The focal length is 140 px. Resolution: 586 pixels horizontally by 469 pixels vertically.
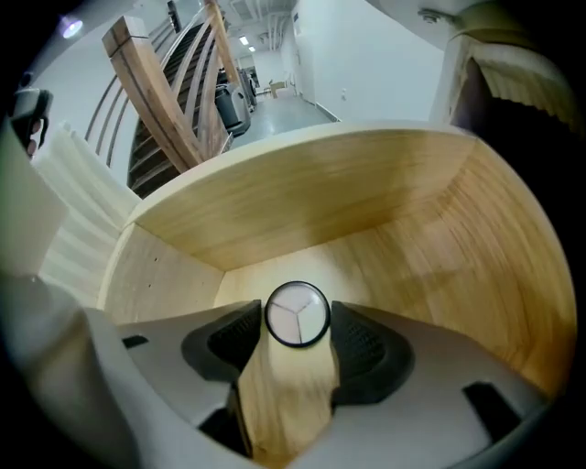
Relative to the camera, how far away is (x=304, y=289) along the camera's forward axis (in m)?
0.10

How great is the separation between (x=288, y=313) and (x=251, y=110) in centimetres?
357.5

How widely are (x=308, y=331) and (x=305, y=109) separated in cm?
292.8

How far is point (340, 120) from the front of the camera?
1279 mm

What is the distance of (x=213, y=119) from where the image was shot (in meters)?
1.07

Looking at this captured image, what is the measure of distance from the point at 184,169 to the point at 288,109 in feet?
7.90

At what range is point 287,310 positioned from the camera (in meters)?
0.10

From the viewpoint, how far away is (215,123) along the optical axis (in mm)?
1111

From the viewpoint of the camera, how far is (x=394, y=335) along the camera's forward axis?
4.3 cm

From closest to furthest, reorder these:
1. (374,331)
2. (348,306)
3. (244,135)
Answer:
(374,331) < (348,306) < (244,135)

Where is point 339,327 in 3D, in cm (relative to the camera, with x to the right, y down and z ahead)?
(2.8, 6.3, 8.1)

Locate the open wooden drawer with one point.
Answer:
(366, 230)

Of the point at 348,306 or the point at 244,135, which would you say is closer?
the point at 348,306

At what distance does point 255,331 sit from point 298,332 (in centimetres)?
3.3

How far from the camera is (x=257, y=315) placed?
0.09 meters

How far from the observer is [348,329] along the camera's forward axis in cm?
7.1

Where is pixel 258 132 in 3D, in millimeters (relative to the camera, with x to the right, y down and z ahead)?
(-537, -1399, 1598)

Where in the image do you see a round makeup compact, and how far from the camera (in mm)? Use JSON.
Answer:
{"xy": [298, 314], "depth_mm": 94}
